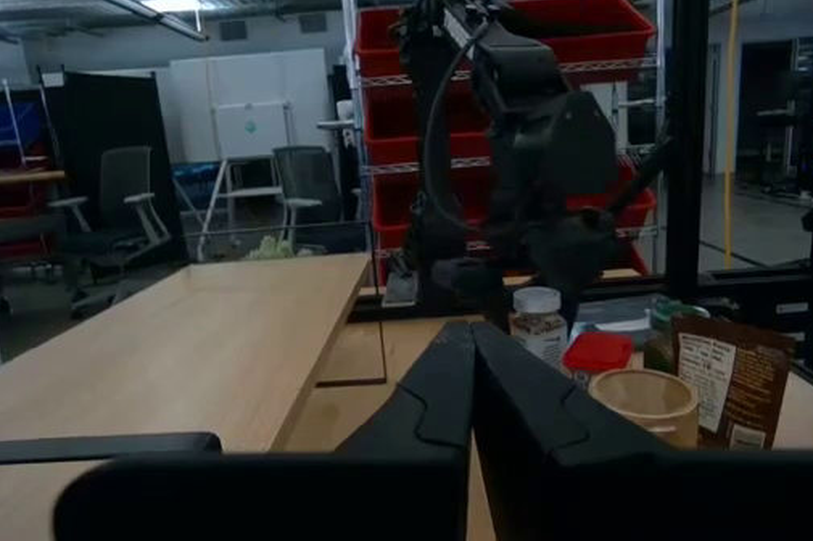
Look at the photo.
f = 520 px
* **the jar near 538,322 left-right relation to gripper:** right
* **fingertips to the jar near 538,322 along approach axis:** 33.2 cm
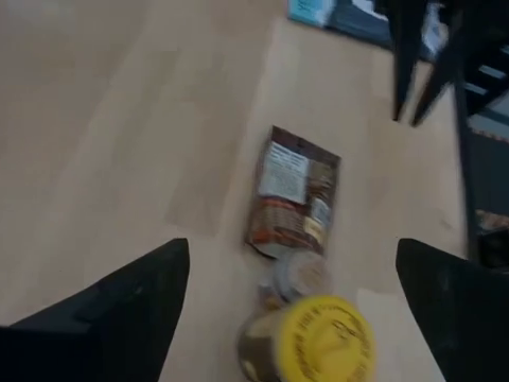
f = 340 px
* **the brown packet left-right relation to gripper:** right
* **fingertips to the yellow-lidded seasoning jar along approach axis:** 2.8 cm
